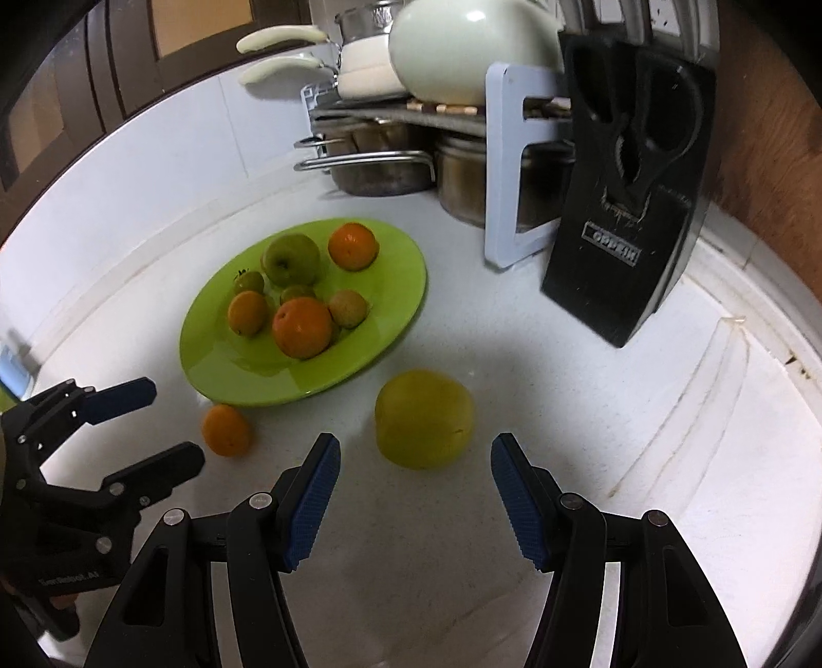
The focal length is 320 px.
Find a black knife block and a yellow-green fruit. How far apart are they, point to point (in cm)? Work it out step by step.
Black knife block: pixel (617, 256), depth ≈ 16.4 cm
Yellow-green fruit: pixel (424, 411), depth ≈ 13.7 cm
Offset in the image plane ≈ 15.2 cm
Depth offset = 16.4 - 13.7 = 2.7 cm
Total distance = sqrt(offset in the image plane^2 + depth offset^2) = sqrt(15.2^2 + 2.7^2) = 15.4 cm
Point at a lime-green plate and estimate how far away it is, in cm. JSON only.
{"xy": [226, 367], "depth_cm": 20.6}
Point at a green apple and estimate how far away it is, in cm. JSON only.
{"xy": [289, 260], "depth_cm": 23.2}
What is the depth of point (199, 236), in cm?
40.2
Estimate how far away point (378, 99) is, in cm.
26.2
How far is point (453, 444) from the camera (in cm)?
13.8
